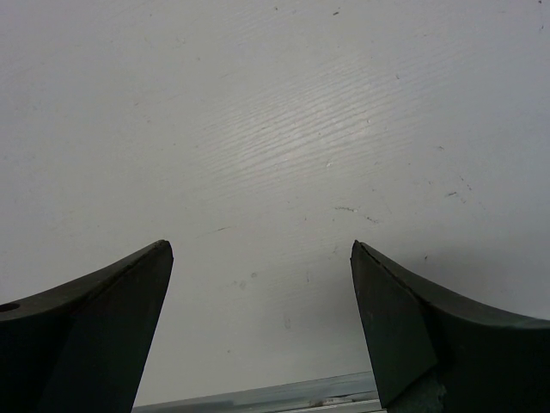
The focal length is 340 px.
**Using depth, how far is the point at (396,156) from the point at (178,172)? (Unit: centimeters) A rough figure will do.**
20 centimeters

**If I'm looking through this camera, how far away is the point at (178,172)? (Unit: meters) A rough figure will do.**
0.32 meters

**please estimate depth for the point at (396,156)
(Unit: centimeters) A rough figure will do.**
27 centimeters

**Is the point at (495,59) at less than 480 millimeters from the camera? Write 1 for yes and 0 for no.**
1

